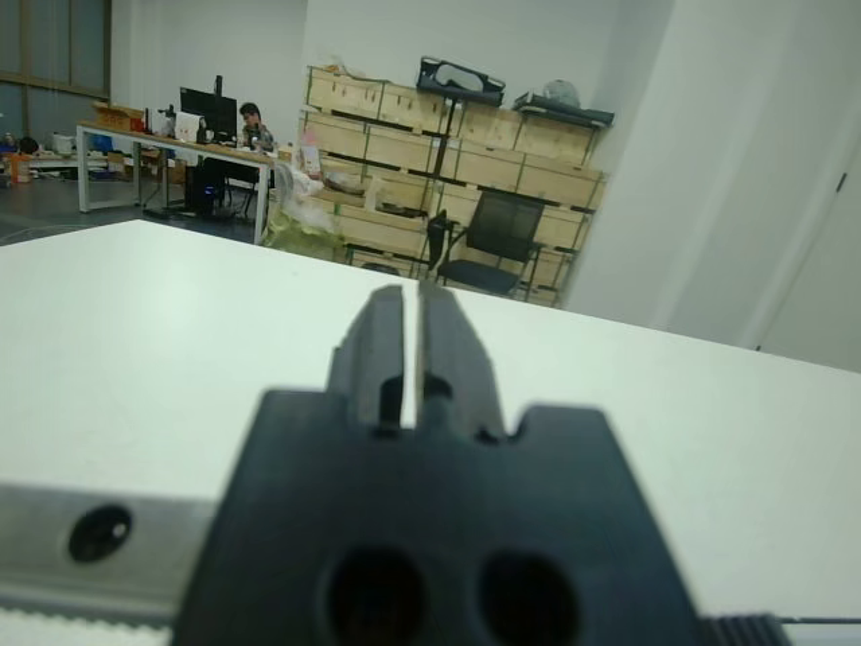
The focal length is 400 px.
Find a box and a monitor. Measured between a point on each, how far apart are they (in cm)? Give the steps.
Box: pixel (117, 117), depth: about 321.2 cm
Monitor: pixel (219, 108), depth: about 332.3 cm
Difference across the image: about 80.6 cm
Depth difference = 332.3 - 321.2 = 11.1 cm
Straight-line distance = sqrt(difference across the image^2 + depth difference^2) = sqrt(80.6^2 + 11.1^2) = 81.4 cm
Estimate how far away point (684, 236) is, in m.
2.404
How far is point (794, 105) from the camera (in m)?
2.050
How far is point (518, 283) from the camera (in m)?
2.661
